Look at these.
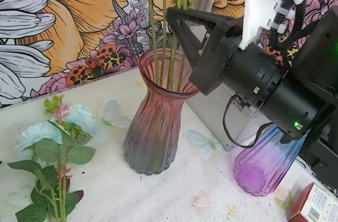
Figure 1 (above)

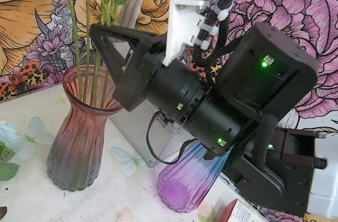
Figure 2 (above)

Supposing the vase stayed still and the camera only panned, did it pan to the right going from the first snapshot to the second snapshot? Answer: yes
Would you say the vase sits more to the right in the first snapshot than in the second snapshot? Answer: yes
